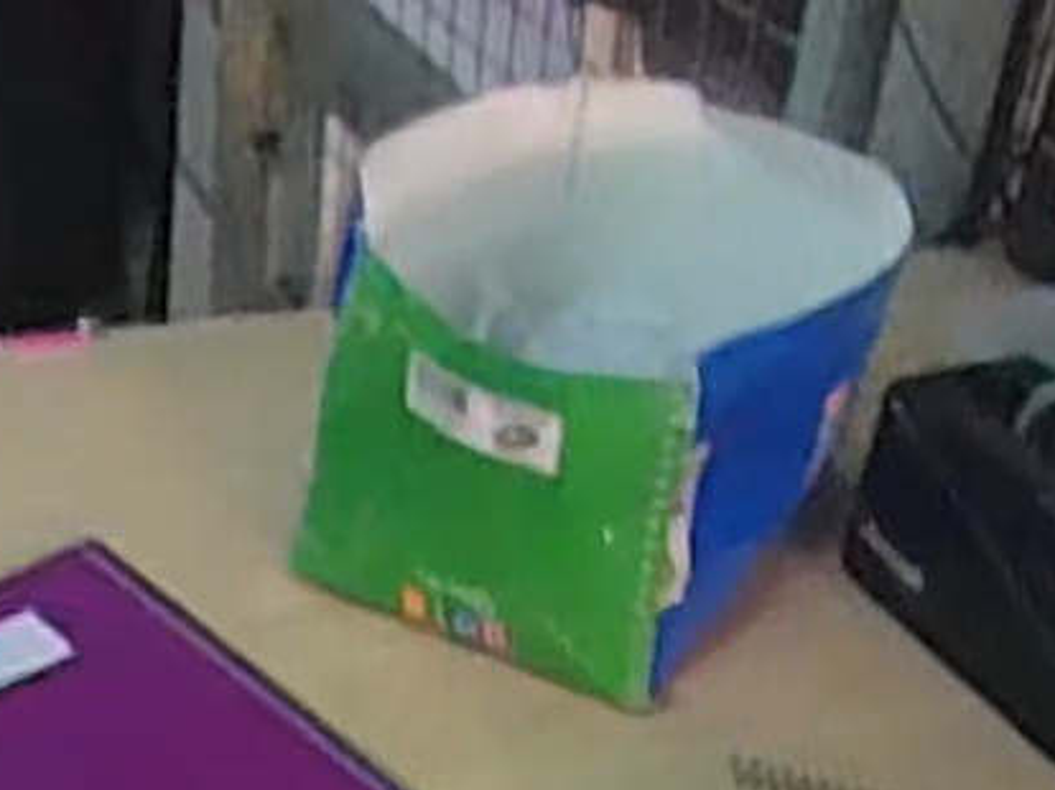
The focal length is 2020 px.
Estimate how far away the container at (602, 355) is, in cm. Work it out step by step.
Opposite edges: (686, 83), (462, 643)
True size ≈ 25.2 cm
Apparent size = √((686 - 462)² + (643 - 83)²) = 603 px
Depth = focal length · true size / apparent size = 2020 · 25.2 / 603 = 84.4 cm
